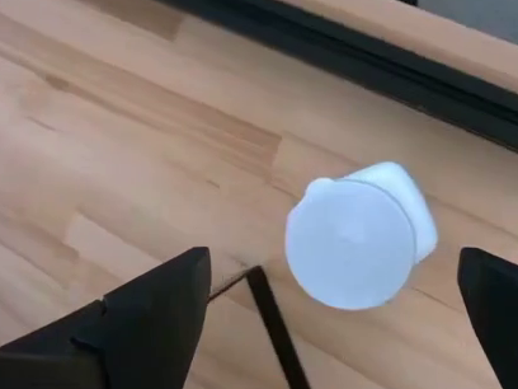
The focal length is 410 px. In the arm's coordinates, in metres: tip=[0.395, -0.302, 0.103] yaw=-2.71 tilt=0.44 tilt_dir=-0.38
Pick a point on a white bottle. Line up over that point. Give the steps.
White bottle: pixel (361, 226)
Spot straight below the gripper: (349, 252)
Error right in the image ≈ 0.003 m
Error up in the image ≈ 0.009 m
Image right, in the arm's axes = (cos(yaw), sin(yaw)) = (cos(-2.71), sin(-2.71)) = (-0.908, -0.418)
Image up, in the arm's axes = (-sin(yaw), cos(yaw)) = (0.418, -0.908)
Move = error right * image right + error up * image up = 0.003 * (-0.908, -0.418) + 0.009 * (0.418, -0.908) = (0.001, -0.009) m
New position = tip + move = (0.395, -0.302) + (0.001, -0.009) = (0.396, -0.311) m
Length of the move = sqrt(0.001^2 + (-0.009)^2) = 0.009 m
Lined up before the move (within 0.02 m)? 0.009 < 0.02, so yes
